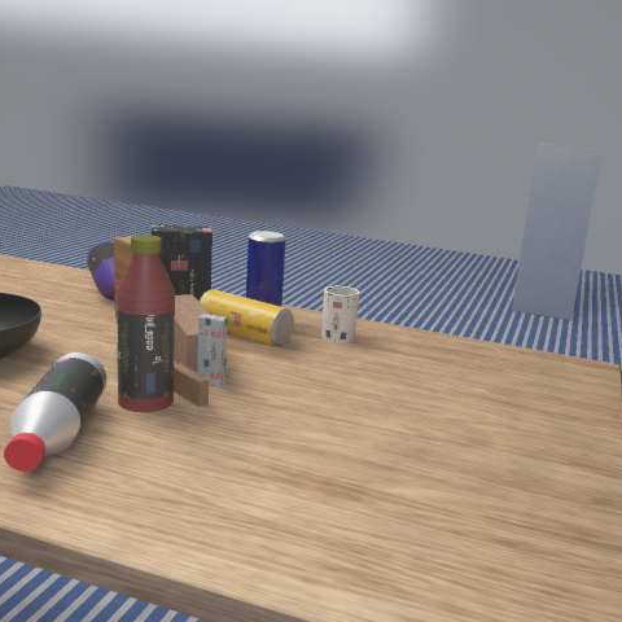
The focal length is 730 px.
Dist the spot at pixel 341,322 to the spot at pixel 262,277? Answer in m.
0.128 m

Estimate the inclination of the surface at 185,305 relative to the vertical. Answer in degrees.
90°

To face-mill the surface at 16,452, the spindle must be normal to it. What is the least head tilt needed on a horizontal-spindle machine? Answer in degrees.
0°

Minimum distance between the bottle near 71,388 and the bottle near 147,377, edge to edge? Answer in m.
0.011 m

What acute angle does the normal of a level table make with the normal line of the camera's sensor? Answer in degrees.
73°

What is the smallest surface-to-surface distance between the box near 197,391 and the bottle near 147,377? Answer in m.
0.007 m

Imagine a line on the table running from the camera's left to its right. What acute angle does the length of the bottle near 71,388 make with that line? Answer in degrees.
89°

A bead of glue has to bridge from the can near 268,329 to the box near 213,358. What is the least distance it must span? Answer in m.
0.125 m

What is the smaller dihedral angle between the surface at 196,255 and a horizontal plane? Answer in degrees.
90°

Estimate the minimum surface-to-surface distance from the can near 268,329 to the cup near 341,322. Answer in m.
0.046 m

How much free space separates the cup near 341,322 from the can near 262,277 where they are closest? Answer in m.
0.064 m

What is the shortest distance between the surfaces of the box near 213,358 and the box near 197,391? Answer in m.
0.022 m

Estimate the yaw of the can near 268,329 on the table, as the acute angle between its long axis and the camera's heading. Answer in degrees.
59°

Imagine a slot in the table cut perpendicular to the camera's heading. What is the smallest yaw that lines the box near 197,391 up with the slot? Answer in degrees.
47°

